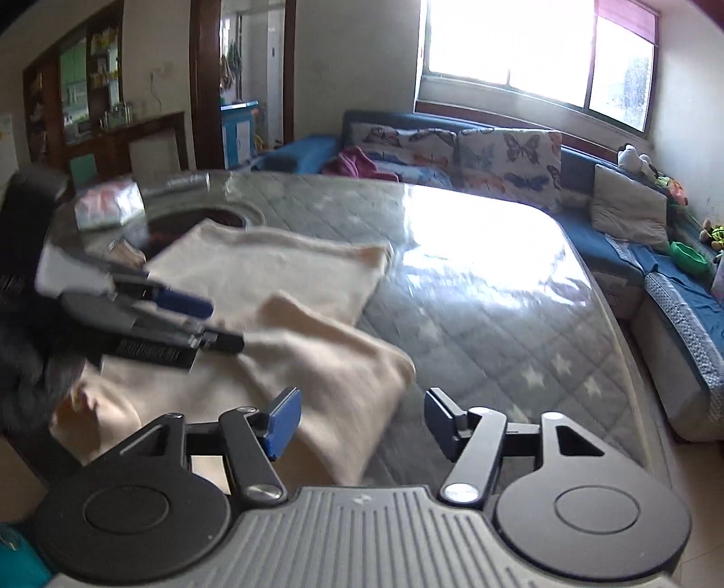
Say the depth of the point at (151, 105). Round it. The range from the camera to the point at (151, 105) is 194 cm.
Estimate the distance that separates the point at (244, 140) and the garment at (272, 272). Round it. The Euclidean distance from the point at (244, 140) to the garment at (272, 272) measures 345 cm.
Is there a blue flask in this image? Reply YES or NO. NO
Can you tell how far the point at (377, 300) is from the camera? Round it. From the lens, the point at (377, 300) is about 33 cm away.
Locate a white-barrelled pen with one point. The camera can't see the white-barrelled pen from here.
